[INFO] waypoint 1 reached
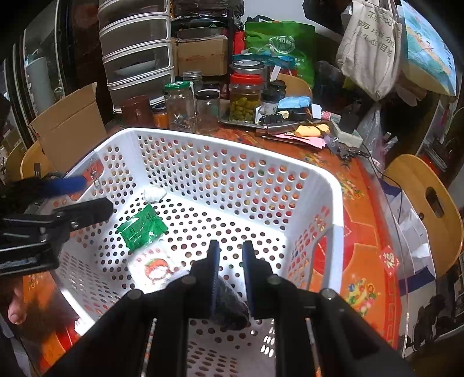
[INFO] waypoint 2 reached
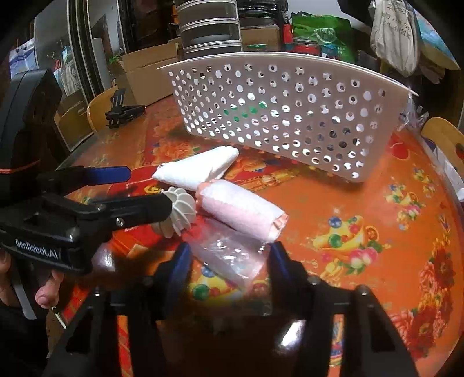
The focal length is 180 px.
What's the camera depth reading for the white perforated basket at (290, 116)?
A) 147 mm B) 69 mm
A
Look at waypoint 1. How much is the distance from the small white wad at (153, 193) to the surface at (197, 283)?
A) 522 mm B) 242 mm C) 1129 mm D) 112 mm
B
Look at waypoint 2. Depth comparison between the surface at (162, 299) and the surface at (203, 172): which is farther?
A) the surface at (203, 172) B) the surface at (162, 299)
A
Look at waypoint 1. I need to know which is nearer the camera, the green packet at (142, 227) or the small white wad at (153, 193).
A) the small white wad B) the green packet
B
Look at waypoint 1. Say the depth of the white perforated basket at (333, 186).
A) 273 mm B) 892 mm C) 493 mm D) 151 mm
D
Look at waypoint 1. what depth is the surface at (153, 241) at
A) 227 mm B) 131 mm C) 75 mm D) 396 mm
A
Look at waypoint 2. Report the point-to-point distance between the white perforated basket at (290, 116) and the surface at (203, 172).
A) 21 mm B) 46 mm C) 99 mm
C
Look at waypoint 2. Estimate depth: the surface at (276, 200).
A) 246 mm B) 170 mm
B
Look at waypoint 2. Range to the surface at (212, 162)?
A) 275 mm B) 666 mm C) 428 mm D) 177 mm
D
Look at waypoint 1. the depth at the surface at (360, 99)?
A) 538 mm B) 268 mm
A
